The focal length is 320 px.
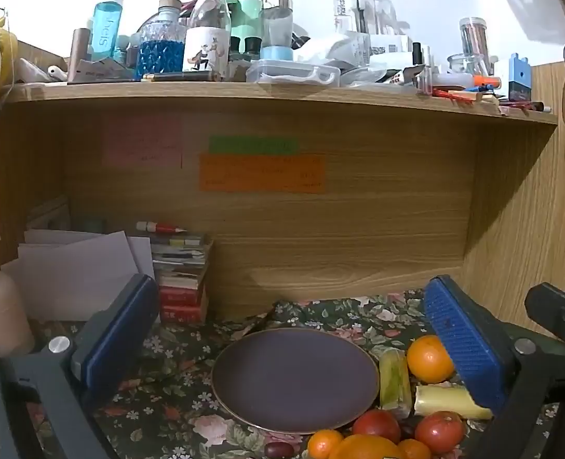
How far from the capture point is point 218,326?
473 millimetres

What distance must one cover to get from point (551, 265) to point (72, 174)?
80.7 centimetres

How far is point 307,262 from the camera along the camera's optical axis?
56.8cm

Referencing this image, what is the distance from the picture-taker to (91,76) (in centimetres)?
27.5

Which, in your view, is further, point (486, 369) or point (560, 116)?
point (560, 116)

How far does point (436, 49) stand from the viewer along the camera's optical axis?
497 millimetres

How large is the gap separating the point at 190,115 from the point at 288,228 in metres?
0.25

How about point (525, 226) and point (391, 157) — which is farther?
point (391, 157)

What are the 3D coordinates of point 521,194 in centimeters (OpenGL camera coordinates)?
(39.7, 4.4, -42.2)

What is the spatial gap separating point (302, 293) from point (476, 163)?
1.390 feet

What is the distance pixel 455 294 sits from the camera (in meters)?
0.09

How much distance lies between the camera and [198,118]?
0.48m

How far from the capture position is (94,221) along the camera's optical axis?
49.7cm

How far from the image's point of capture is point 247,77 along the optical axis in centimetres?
27.9

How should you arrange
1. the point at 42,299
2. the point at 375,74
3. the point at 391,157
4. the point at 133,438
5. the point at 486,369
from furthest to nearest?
the point at 391,157 → the point at 42,299 → the point at 375,74 → the point at 133,438 → the point at 486,369

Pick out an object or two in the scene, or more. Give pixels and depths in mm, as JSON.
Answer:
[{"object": "dark date", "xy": [279, 450], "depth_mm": 244}, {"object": "empty dark purple plate", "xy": [295, 378], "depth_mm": 367}, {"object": "cluttered shelf", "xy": [282, 92], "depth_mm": 282}]

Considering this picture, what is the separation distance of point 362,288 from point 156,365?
1.288 ft

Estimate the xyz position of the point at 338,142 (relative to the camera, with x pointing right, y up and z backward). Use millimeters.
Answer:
(95, 145, -516)
